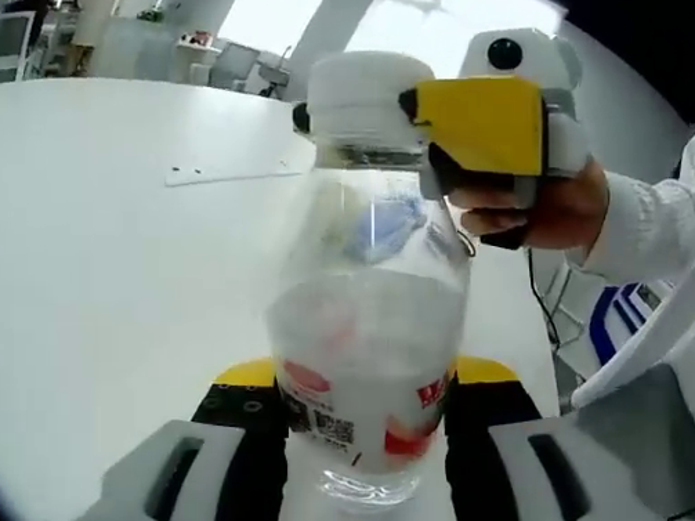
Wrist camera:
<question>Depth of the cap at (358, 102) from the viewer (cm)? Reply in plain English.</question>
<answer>From the lens, the cap at (358, 102) is about 5.3 centimeters away.</answer>
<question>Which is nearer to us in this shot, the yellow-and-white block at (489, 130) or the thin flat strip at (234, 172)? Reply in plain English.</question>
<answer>Between the yellow-and-white block at (489, 130) and the thin flat strip at (234, 172), the one that comes first in depth is the yellow-and-white block.</answer>
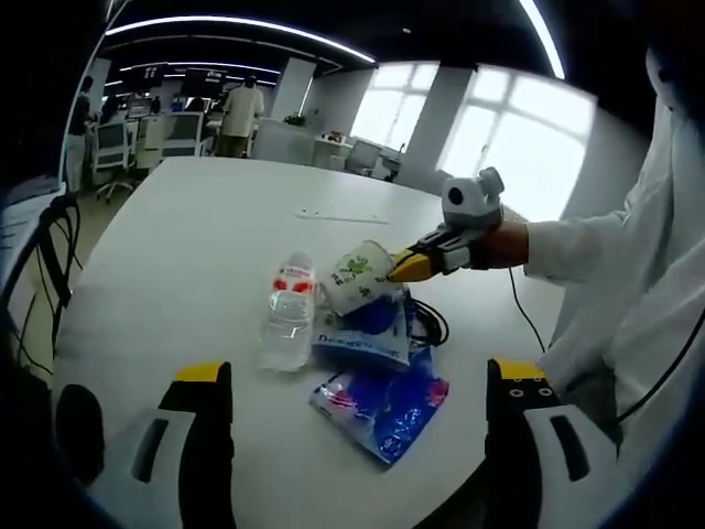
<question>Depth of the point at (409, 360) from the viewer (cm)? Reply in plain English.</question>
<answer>From the lens, the point at (409, 360) is about 23.7 centimeters away.</answer>
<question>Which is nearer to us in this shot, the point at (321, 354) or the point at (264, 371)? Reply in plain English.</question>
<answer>Between the point at (321, 354) and the point at (264, 371), the one that comes first in depth is the point at (264, 371).</answer>
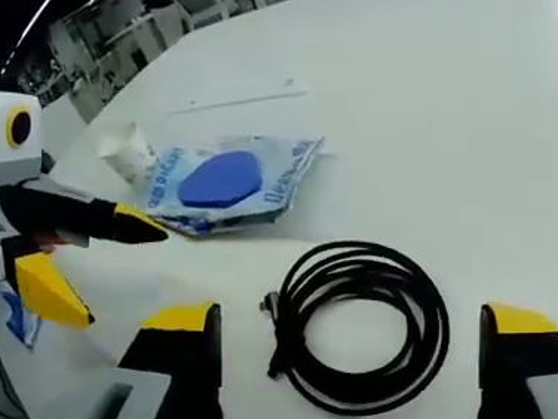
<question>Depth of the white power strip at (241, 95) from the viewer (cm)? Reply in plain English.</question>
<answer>From the lens, the white power strip at (241, 95) is about 48.1 centimeters away.</answer>
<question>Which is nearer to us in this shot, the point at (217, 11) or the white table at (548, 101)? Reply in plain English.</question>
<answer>Between the point at (217, 11) and the white table at (548, 101), the one that comes first in depth is the white table at (548, 101).</answer>
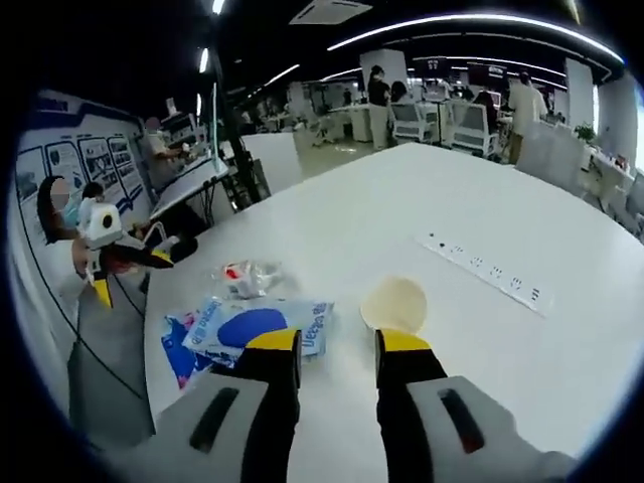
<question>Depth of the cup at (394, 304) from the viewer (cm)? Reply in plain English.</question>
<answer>From the lens, the cup at (394, 304) is about 19.8 centimeters away.</answer>
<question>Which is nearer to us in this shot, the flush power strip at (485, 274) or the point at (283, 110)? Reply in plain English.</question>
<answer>Between the flush power strip at (485, 274) and the point at (283, 110), the one that comes first in depth is the flush power strip at (485, 274).</answer>
